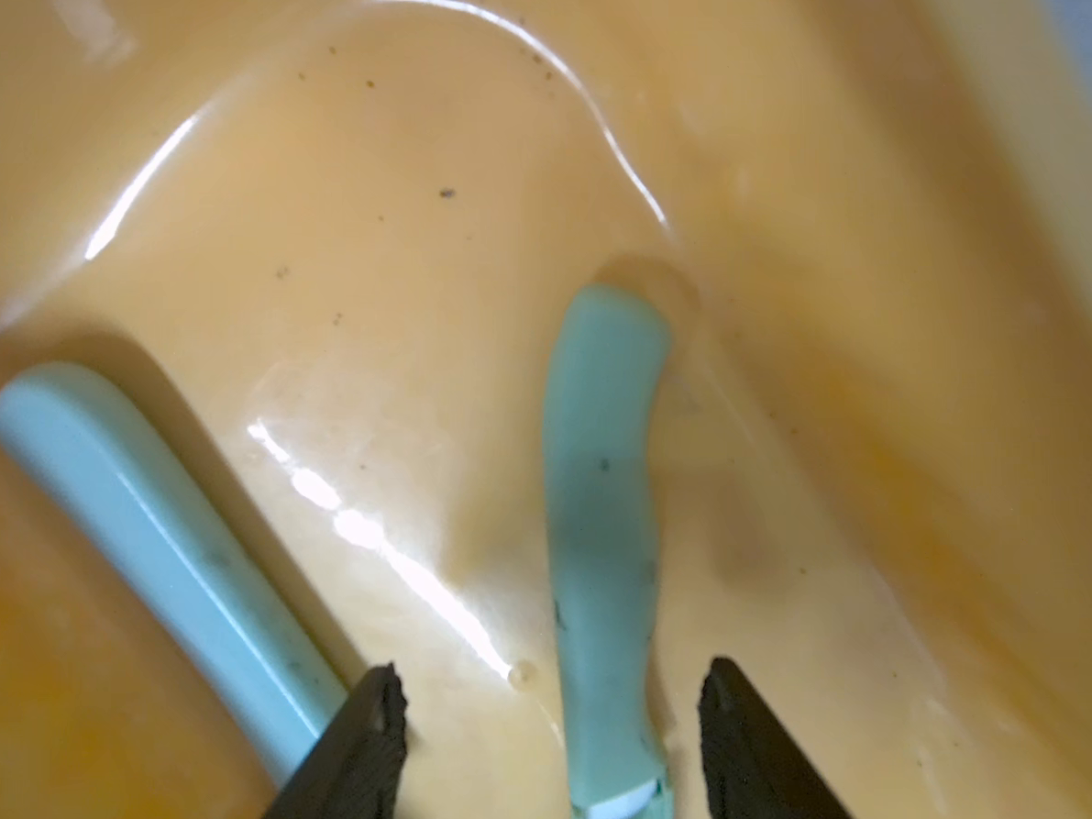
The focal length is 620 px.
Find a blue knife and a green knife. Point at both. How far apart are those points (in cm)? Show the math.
Blue knife: at (168, 516), depth ~ 10.8 cm
Green knife: at (601, 496), depth ~ 10.7 cm
Difference across the image ~ 7.6 cm
Depth difference = 10.8 - 10.7 = 0.1 cm
Straight-line distance = sqrt(difference across the image**2 + depth difference**2) = sqrt(7.6**2 + 0.1**2) = 7.6 cm
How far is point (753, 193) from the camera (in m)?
0.099
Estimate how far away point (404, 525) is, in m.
0.114
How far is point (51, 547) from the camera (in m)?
0.119
